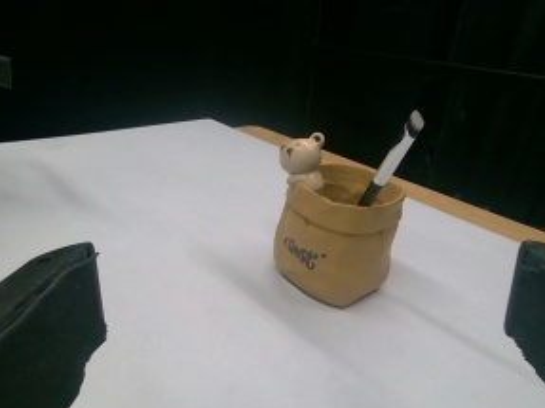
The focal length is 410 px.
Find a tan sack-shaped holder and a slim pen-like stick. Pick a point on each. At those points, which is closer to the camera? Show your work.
Tan sack-shaped holder: pixel (335, 236), depth ≈ 25.8 cm
Slim pen-like stick: pixel (414, 124), depth ≈ 19.3 cm
Depths: 19.3 < 25.8
Closer: slim pen-like stick
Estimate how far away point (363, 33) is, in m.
1.395
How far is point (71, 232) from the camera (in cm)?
35.0
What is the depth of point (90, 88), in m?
1.241
